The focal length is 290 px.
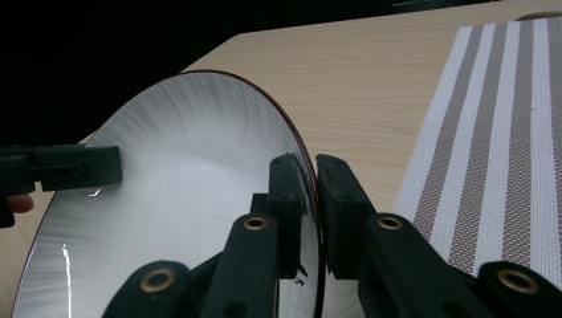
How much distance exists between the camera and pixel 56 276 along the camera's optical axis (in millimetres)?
165

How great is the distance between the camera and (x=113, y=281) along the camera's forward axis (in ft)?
0.55

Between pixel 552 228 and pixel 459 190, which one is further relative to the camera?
pixel 459 190

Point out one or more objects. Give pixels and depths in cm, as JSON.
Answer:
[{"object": "placemat", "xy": [504, 133], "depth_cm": 21.1}]

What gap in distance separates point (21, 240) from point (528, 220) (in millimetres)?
430

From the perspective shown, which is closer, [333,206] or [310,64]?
[333,206]

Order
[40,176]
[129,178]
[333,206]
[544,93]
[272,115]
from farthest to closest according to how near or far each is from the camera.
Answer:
[544,93], [129,178], [40,176], [272,115], [333,206]

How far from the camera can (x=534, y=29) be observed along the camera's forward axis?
305mm

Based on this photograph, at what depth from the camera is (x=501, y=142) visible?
0.675 ft

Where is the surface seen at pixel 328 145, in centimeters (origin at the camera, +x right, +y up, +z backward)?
(4.4, 1.3, -26.3)

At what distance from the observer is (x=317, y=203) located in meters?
0.09

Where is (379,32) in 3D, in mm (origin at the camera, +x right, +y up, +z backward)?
(149, 190, -427)

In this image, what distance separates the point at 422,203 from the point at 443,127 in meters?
0.08

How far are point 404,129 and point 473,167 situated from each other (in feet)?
0.21

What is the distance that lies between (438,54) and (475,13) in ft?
0.40

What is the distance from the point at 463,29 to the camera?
354 mm

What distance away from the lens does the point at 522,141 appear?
201 mm

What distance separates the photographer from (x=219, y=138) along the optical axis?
0.516 feet
